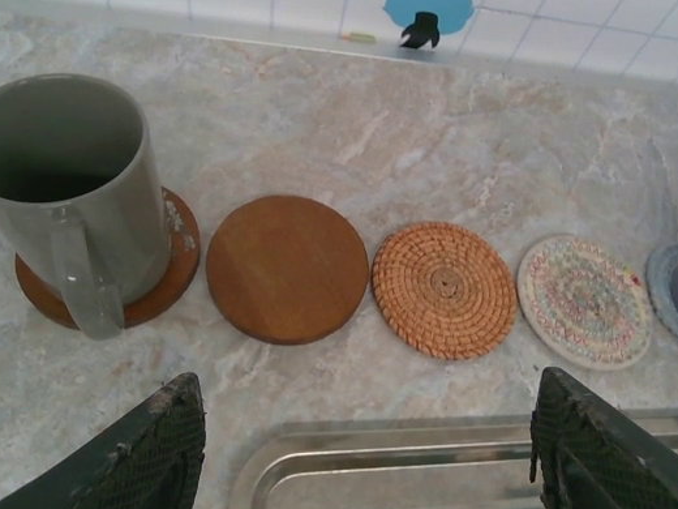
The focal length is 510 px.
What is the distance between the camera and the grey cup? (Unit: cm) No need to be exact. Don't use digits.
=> thirty centimetres
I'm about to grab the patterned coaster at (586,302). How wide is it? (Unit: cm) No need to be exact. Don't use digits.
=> eleven centimetres
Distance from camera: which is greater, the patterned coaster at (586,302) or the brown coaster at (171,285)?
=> the patterned coaster
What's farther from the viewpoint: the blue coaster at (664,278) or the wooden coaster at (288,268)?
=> the blue coaster
